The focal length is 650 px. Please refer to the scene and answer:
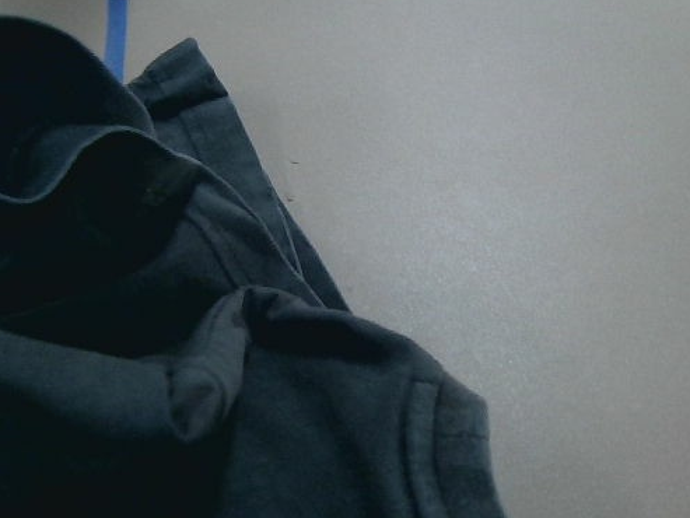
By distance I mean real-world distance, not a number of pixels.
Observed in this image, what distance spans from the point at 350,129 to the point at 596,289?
126 millimetres

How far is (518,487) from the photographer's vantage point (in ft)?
0.650

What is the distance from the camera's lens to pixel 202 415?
17.4 cm

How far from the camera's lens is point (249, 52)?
0.325m

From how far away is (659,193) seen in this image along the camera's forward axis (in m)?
0.266

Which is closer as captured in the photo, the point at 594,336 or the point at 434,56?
the point at 594,336

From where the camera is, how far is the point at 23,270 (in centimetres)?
19.0

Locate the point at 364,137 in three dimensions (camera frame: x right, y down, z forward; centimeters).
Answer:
(0.9, -5.4, 28.9)

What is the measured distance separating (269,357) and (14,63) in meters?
0.110

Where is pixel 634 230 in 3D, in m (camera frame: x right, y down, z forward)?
(0.115, -0.011, 0.255)

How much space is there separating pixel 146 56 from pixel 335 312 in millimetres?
199

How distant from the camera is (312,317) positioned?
0.196m

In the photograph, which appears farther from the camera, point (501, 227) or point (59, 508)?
point (501, 227)

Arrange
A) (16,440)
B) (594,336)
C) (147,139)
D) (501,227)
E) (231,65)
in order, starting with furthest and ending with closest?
(231,65), (501,227), (594,336), (147,139), (16,440)

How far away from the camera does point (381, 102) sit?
30.2cm

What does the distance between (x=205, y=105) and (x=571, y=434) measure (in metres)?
0.201

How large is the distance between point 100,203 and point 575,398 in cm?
16.4

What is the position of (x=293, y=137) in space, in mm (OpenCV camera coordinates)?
(-23, -54, 290)

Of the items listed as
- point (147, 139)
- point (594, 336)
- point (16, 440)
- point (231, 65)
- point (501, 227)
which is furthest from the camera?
point (231, 65)

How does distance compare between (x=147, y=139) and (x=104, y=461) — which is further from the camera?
(x=147, y=139)

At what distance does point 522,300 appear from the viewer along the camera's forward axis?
23.7 centimetres

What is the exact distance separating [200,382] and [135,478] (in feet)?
0.103

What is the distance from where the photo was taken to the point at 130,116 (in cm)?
20.8
